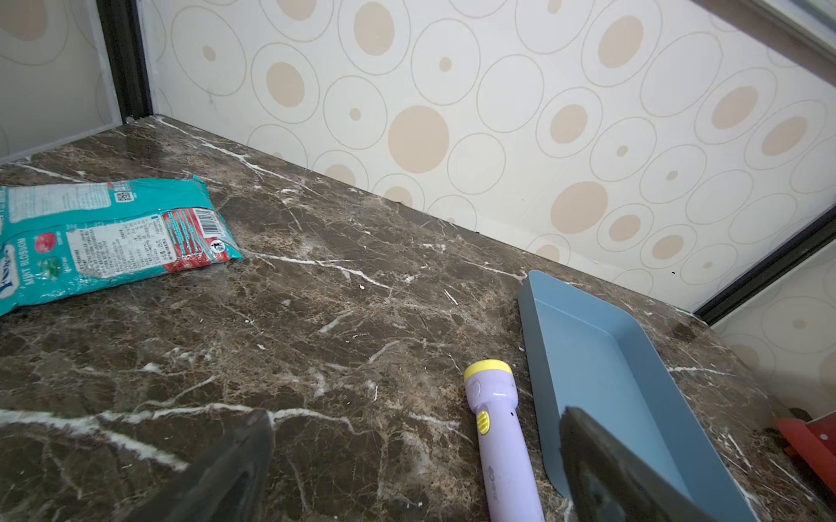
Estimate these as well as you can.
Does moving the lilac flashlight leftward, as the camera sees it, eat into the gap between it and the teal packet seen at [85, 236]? Yes
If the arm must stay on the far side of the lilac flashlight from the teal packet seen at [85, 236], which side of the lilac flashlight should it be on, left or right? Right
